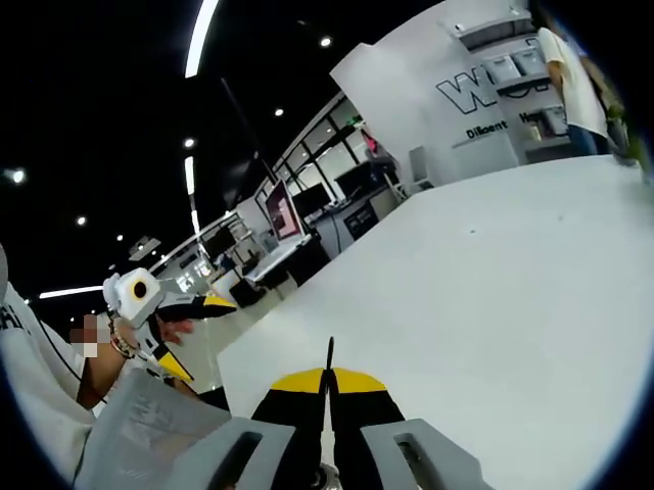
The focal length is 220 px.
Question: How far away does the point at (464, 418) sit from the point where this was shot? Answer in mm.
Answer: 129 millimetres

Question: How far away does the point at (500, 234) sit from the point where this was shot? Answer in mm.
Answer: 332 millimetres

Question: How far away does the point at (352, 313) sit from the point where this was shot? Answer in mm.
Answer: 403 millimetres

Question: How far away does the point at (485, 140) sit from the point where this was shot? Answer in mm.
Answer: 707 millimetres

Question: How far away does the point at (389, 263) sit from the point where this was shot? Answer in mm.
Answer: 509 millimetres

Question: How far away does the point at (511, 300) sit from the point where this was shot? Answer in mm.
Answer: 204 millimetres

Question: Need depth of the point at (218, 424) from the camera. Answer in mm.
Answer: 248 millimetres

Question: The point at (511, 300) to the point at (218, 424), how far? Answer in mm.
Answer: 473 millimetres

